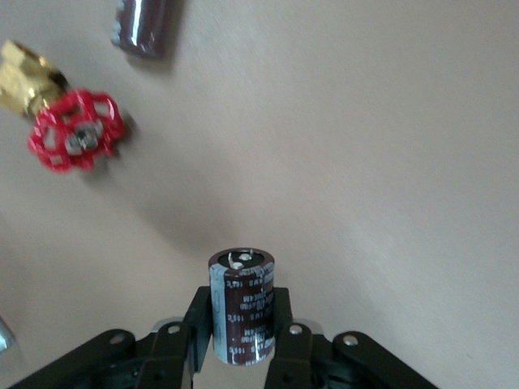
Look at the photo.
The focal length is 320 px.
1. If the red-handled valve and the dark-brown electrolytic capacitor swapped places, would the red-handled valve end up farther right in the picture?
yes
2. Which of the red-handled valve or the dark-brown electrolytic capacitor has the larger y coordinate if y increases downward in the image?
the dark-brown electrolytic capacitor
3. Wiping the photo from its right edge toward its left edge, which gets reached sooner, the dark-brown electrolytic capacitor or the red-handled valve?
the dark-brown electrolytic capacitor
